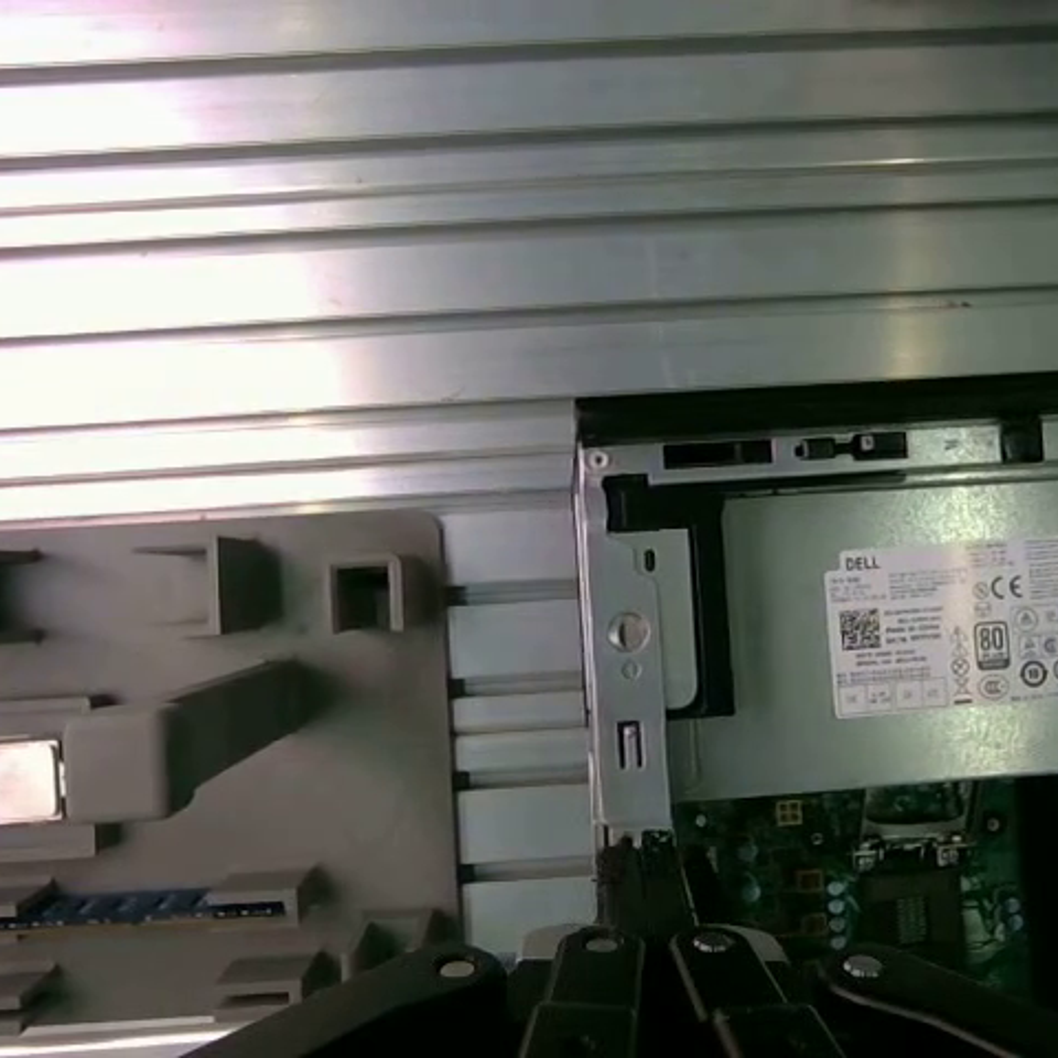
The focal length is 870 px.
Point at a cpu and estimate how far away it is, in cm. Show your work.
Position in the image: (23, 781)
Endpoints: (22, 739), (22, 823)
Size in pixels = 823 - 739 = 84 px
True size ~ 3.4 cm
Distance = focal length * true size / size in pixels = 870 * 3.4 / 84 = 35.2 cm
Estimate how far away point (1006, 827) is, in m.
0.36
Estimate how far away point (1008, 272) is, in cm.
39.0
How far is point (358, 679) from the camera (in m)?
0.37
